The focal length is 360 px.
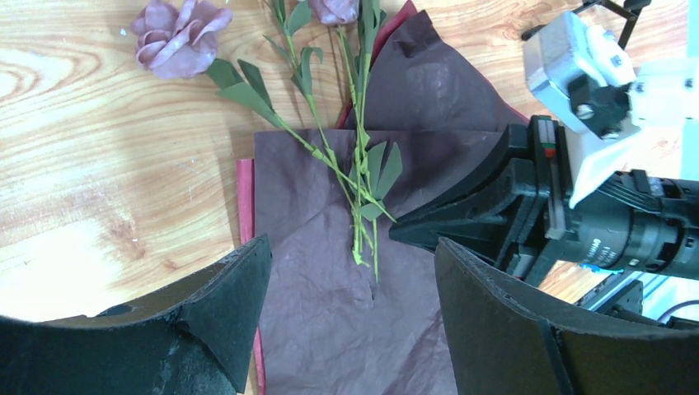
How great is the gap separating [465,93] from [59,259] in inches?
12.82

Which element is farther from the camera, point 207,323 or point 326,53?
point 326,53

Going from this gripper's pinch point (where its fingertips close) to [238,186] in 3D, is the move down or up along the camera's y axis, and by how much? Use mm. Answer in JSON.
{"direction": "up", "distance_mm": 27}

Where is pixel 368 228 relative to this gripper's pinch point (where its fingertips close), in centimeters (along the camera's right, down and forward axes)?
(1.2, 0.5, 14.6)

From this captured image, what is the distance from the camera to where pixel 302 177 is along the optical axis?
0.850ft

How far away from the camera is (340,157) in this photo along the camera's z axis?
0.871ft

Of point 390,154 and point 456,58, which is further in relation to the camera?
point 456,58

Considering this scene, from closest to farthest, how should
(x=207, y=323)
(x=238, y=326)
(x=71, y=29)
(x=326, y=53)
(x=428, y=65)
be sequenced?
(x=207, y=323) → (x=238, y=326) → (x=71, y=29) → (x=326, y=53) → (x=428, y=65)

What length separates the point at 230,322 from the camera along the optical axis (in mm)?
99

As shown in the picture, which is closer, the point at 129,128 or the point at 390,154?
the point at 129,128

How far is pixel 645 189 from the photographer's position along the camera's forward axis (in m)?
0.193

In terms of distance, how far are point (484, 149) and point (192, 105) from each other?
23.4cm

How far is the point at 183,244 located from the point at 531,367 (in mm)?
215

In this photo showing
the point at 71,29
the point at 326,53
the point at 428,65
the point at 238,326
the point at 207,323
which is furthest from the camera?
the point at 428,65

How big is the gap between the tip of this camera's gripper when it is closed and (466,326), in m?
0.058

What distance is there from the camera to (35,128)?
184mm

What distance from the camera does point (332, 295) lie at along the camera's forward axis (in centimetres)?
28.9

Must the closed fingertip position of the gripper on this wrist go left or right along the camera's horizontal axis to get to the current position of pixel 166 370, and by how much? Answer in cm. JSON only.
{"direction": "left", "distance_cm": 3.4}

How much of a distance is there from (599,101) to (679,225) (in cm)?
9.9

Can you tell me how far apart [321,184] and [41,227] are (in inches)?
6.54

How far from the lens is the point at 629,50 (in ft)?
1.523

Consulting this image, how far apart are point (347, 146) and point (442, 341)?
22.1 centimetres

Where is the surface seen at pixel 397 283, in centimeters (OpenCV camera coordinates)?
(3.8, 7.5, 32.2)

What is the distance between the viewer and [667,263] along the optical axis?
190mm

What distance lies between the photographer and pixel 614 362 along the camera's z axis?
0.162 feet

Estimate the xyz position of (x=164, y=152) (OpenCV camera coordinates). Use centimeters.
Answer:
(-11.6, -2.9, 21.5)

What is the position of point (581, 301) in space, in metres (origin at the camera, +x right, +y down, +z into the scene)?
(0.321, 0.144, 0.502)
